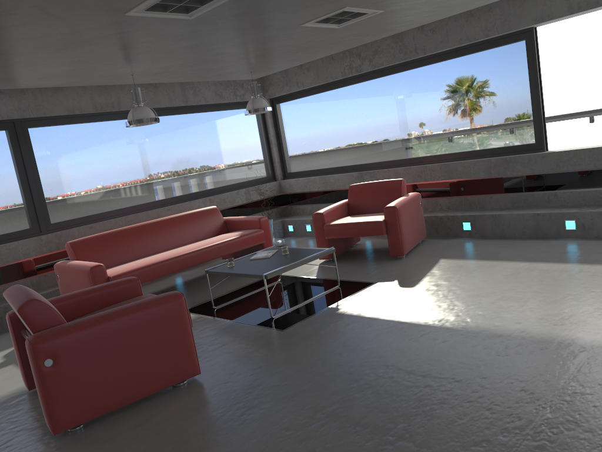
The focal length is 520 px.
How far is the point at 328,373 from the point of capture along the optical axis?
3559 millimetres

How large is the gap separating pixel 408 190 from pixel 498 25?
2.52 m

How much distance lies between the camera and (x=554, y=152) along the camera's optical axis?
626 centimetres

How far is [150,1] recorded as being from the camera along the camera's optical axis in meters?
3.43

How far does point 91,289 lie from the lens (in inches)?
170

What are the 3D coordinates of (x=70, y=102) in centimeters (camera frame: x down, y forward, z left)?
(-165, 696, 308)

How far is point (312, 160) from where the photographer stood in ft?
30.3

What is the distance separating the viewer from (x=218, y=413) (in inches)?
128

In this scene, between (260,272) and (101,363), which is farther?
(260,272)

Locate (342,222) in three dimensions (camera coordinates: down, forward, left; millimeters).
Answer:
(-48, 6549, -521)

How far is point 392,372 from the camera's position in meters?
3.42

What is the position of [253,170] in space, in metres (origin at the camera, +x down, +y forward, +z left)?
(-0.99, 9.41, 0.86)

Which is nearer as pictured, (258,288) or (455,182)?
(258,288)

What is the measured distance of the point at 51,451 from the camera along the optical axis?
3141 millimetres

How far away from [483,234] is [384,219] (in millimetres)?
1416

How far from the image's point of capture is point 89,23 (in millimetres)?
3701

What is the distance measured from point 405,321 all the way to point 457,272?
1390mm

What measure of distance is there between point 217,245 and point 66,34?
3242 mm

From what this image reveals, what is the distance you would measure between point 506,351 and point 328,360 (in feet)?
3.98

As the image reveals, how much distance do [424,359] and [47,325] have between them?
249 cm

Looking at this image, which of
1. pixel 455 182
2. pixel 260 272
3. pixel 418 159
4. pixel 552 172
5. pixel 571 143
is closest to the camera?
pixel 260 272

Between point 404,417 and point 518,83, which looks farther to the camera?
point 518,83

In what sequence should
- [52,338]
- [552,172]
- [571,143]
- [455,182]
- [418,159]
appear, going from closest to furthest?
1. [52,338]
2. [552,172]
3. [455,182]
4. [418,159]
5. [571,143]
